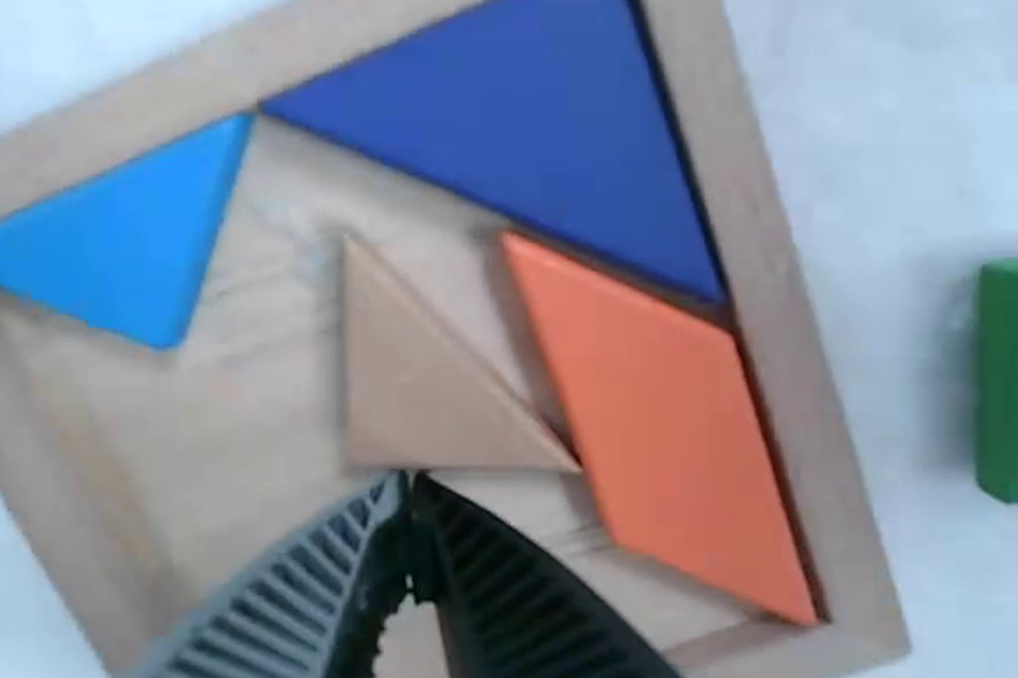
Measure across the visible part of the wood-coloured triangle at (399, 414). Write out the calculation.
Physical size ≈ 2.5 cm
Opposite edges: (351, 462), (470, 346)
Size in pixels = sqrt((470 - 351)^2 + (462 - 346)^2) = 166 px
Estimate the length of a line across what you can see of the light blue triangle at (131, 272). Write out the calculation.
Physical size ≈ 2.4 cm
Opposite edges: (89, 180), (165, 347)
Size in pixels = sqrt((165 - 89)^2 + (347 - 180)^2) = 183 px
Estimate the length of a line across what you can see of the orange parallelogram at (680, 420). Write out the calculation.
Physical size ≈ 2.5 cm
Opposite edges: (580, 457), (752, 395)
Size in pixels = sqrt((752 - 580)^2 + (457 - 395)^2) = 183 px
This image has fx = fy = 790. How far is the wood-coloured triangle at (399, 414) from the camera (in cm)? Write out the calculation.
Depth = focal length * physical size / size in pixels = 790 * 2.5 / 166 = 11.9 cm
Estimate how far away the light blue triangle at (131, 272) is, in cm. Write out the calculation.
Depth = focal length * physical size / size in pixels = 790 * 2.4 / 183 = 10.4 cm
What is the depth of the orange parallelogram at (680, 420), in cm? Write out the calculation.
Depth = focal length * physical size / size in pixels = 790 * 2.5 / 183 = 10.8 cm
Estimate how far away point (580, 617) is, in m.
0.094
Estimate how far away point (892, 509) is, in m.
0.121
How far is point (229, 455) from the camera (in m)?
0.120
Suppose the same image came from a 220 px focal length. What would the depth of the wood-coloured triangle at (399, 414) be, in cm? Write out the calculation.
Depth = focal length * physical size / size in pixels = 220 * 2.5 / 166 = 3.3 cm
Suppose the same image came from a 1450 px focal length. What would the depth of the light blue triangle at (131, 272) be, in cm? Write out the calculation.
Depth = focal length * physical size / size in pixels = 1450 * 2.4 / 183 = 19.0 cm
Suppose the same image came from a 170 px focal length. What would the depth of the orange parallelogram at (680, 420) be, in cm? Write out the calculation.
Depth = focal length * physical size / size in pixels = 170 * 2.5 / 183 = 2.3 cm
